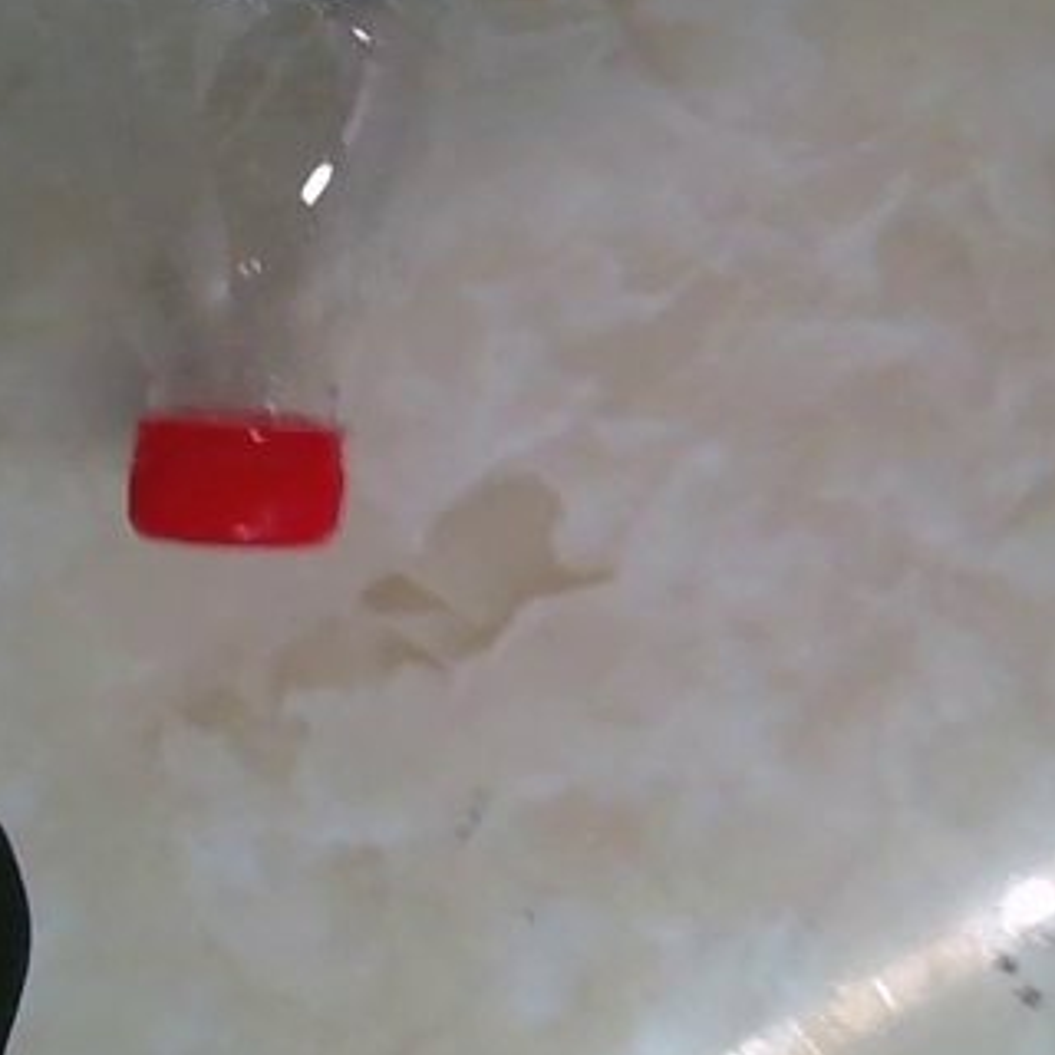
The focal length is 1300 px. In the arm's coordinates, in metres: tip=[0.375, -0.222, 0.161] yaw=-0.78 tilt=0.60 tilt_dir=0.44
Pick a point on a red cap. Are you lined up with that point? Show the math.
Red cap: pixel (229, 479)
Going straight down, the gripper lands at: (416, 686)
Error right in the picture ~ -0.032 m
Error up in the picture ~ 0.035 m
Picture right, in the arm's axes = (cos(yaw), sin(yaw)) = (cos(-0.78), sin(-0.78)) = (0.711, -0.703)
Picture up, in the arm's axes = (-sin(yaw), cos(yaw)) = (0.703, 0.711)
Move = error right * picture right + error up * picture up = -0.032 * (0.711, -0.703) + 0.035 * (0.703, 0.711) = (0.002, 0.047) m
New position = tip + move = (0.375, -0.222) + (0.002, 0.047) = (0.377, -0.175) m
Length of the move = sqrt(0.002**2 + 0.047**2) = 0.047 m
Lined up (within 0.02 m)? 0.047 >= 0.02, so no
